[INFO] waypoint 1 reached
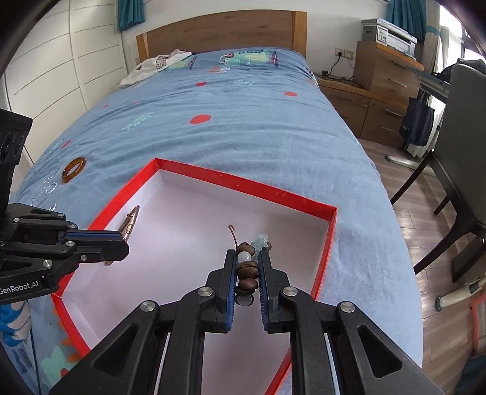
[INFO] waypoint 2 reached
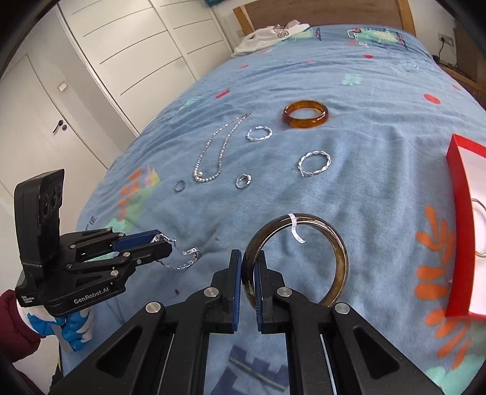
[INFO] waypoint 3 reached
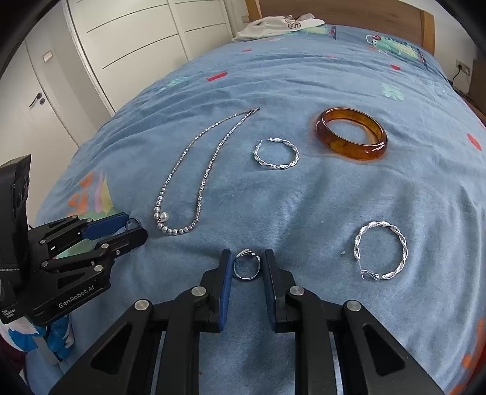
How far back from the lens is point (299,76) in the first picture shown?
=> It's roughly 766 millimeters from the lens.
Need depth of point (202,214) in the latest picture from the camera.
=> Around 142 millimeters.
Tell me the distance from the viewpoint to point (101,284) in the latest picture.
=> Somewhere near 88 millimeters.
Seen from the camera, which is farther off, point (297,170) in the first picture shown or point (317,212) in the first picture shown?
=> Point (297,170) in the first picture shown, by depth.
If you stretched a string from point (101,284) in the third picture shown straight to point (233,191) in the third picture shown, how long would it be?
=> I'd say 121 millimeters.
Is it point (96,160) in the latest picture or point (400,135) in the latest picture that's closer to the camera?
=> Pretty sure it's point (400,135) in the latest picture.
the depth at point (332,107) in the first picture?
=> About 471 millimeters from the camera.
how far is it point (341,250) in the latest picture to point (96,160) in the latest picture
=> About 401 millimeters, straight-line.
